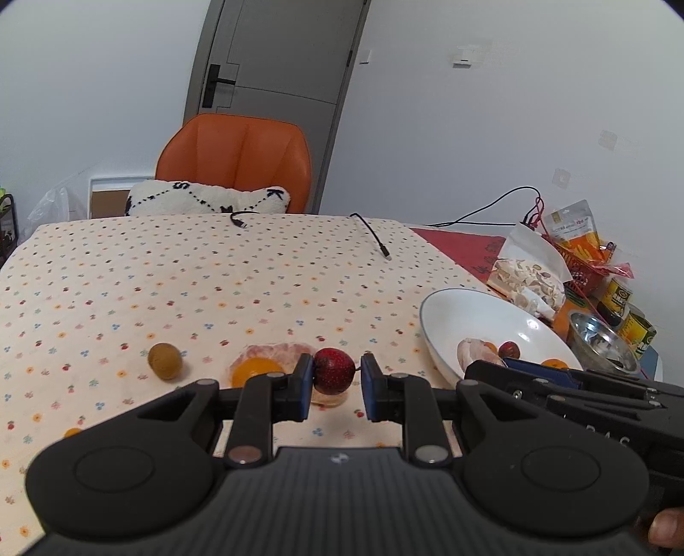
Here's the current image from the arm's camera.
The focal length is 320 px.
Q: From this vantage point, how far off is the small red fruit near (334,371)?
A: Approx. 14.4 cm.
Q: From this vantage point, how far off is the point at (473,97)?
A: Approx. 96.5 cm.
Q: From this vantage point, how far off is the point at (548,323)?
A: Approx. 44.1 cm.
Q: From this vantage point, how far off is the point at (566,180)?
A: Approx. 73.0 cm.
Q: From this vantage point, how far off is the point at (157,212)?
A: Approx. 72.8 cm.
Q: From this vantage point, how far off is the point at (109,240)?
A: Approx. 35.3 cm.
